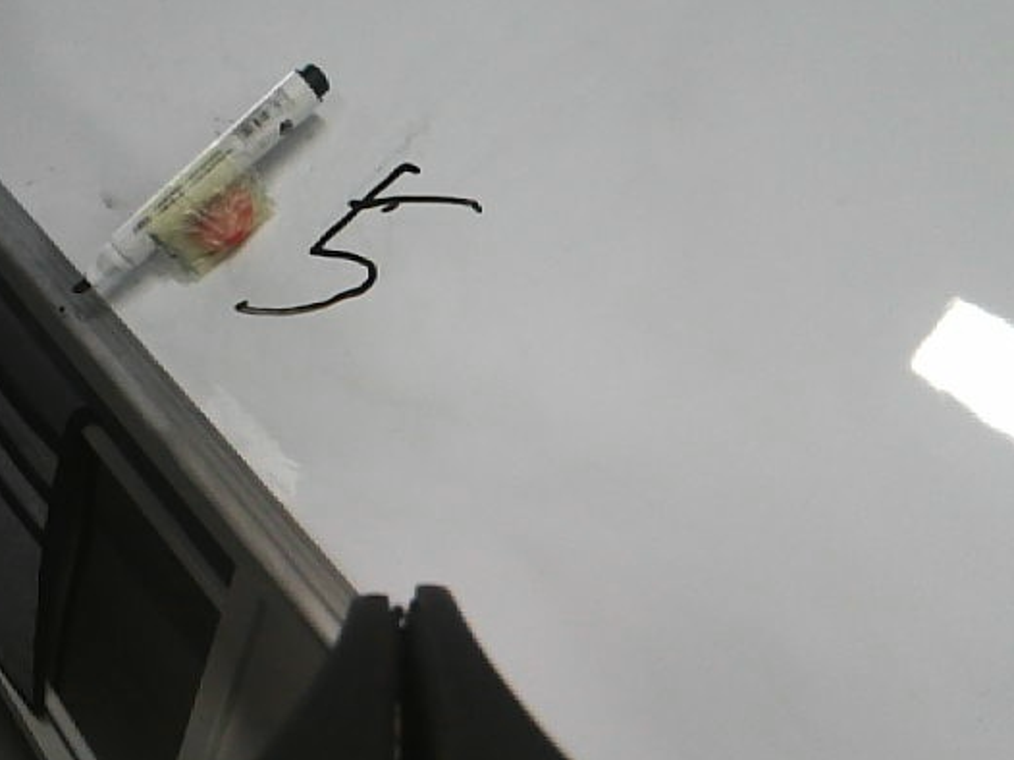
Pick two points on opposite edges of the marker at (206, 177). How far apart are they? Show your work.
Real span ≈ 13.7 cm
Endpoints: (85, 291), (321, 71)
Apparent span = √((321 − 85)² + (291 − 71)²) = 323 px
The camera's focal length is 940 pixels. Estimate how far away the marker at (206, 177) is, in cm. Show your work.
Depth = focal length × real span ÷ apparent span = 940 × 13.7 ÷ 323 = 39.9 cm
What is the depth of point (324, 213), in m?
0.382
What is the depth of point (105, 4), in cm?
47.0
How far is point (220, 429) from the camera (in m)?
0.359
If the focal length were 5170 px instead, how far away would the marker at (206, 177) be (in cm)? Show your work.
Depth = focal length × real span ÷ apparent span = 5170 × 13.7 ÷ 323 = 219.3 cm
